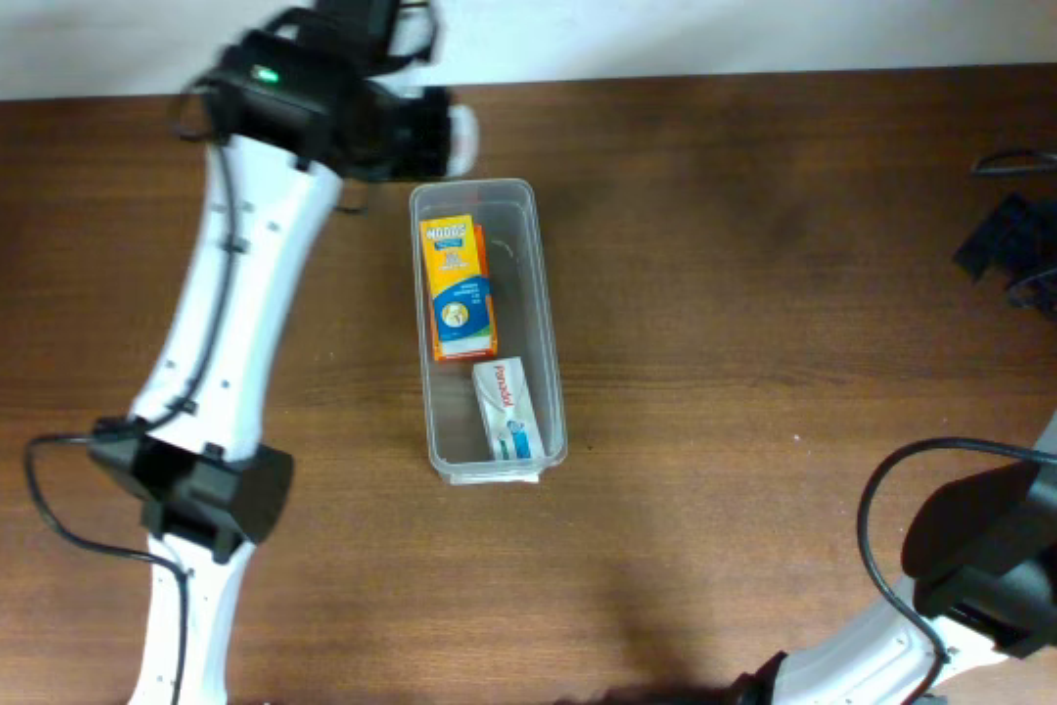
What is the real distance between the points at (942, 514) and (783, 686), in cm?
22.2
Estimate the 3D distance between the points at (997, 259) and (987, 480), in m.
0.270
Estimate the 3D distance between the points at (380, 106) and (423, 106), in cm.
5.3
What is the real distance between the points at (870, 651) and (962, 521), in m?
0.137
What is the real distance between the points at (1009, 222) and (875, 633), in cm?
35.1
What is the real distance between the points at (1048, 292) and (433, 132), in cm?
47.0
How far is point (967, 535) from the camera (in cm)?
47.7
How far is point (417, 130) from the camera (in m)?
0.663
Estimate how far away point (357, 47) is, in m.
0.548
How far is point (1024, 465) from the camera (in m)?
0.455
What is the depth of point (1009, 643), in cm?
51.1
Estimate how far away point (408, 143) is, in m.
0.666
